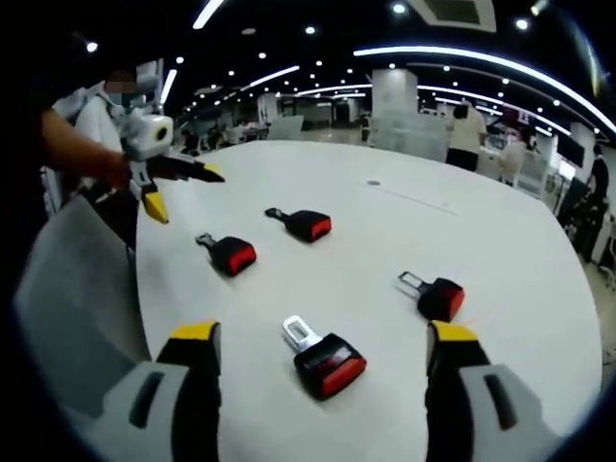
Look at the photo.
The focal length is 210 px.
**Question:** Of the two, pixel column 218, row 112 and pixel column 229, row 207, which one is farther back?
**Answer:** pixel column 218, row 112

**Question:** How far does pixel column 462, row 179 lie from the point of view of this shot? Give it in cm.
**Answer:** 61.8 cm

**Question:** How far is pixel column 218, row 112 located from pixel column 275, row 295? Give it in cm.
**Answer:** 713.2 cm

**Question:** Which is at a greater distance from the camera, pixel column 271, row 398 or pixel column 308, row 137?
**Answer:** pixel column 308, row 137

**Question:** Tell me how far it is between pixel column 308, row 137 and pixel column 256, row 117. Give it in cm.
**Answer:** 217.7 cm

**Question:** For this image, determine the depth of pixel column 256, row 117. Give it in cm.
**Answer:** 600.5 cm

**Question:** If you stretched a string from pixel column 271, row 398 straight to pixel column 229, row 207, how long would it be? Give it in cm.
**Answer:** 43.3 cm

